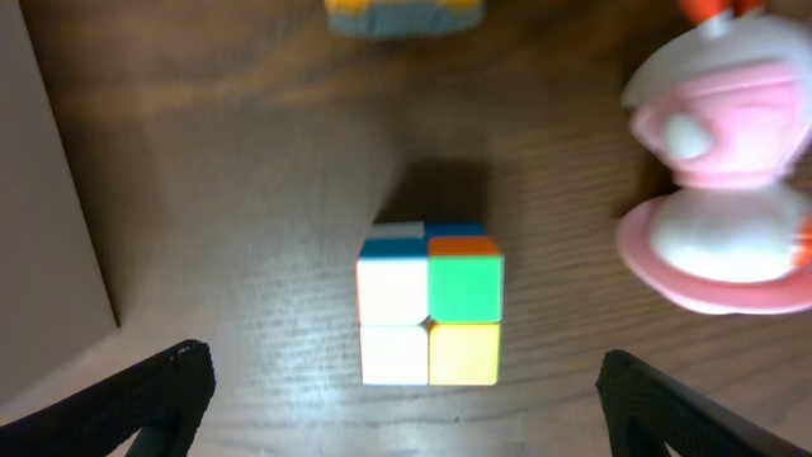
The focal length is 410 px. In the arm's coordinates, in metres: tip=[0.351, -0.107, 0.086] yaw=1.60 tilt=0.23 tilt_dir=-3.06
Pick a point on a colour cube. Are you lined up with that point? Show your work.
Colour cube: pixel (429, 264)
Spot straight below the gripper: (404, 300)
Offset right in the picture ~ 0.008 m
Offset up in the picture ~ 0.013 m
Picture right, in the arm's axes = (cos(yaw), sin(yaw)) = (cos(1.60), sin(1.60)) = (-0.029, 1.000)
Picture up, in the arm's axes = (-sin(yaw), cos(yaw)) = (-1.000, -0.029)
Move = offset right * picture right + offset up * picture up = 0.008 * (-0.029, 1.000) + 0.013 * (-1.000, -0.029) = (-0.013, 0.008) m
Goal = tip + move = (0.351, -0.107) + (-0.013, 0.008) = (0.338, -0.099) m
Length of the move = sqrt((-0.013)**2 + 0.008**2) = 0.015 m
Lined up (within 0.02 m)? 0.015 < 0.02, so yes
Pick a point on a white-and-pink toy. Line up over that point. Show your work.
White-and-pink toy: pixel (714, 241)
Spot straight below the gripper: (404, 300)
Offset right in the picture ~ 0.108 m
Offset up in the picture ~ 0.021 m
Picture right, in the arm's axes = (cos(yaw), sin(yaw)) = (cos(1.60), sin(1.60)) = (-0.029, 1.000)
Picture up, in the arm's axes = (-sin(yaw), cos(yaw)) = (-1.000, -0.029)
Move = offset right * picture right + offset up * picture up = 0.108 * (-0.029, 1.000) + 0.021 * (-1.000, -0.029) = (-0.024, 0.107) m
Goal = tip + move = (0.351, -0.107) + (-0.024, 0.107) = (0.327, 0.000) m
Length of the move = sqrt((-0.024)**2 + 0.107**2) = 0.110 m
Already lined up (within 0.02 m)? 0.110 >= 0.02, so no
